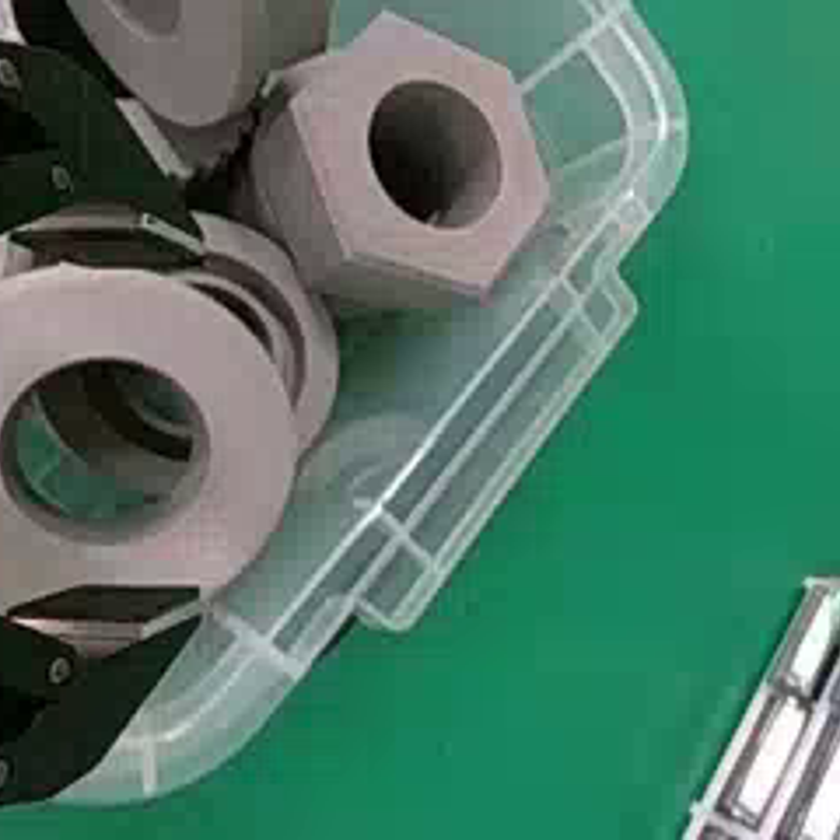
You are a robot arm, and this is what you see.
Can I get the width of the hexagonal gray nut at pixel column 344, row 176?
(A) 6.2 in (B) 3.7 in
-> (B) 3.7 in
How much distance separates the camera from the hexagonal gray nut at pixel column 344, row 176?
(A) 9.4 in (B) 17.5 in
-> (A) 9.4 in
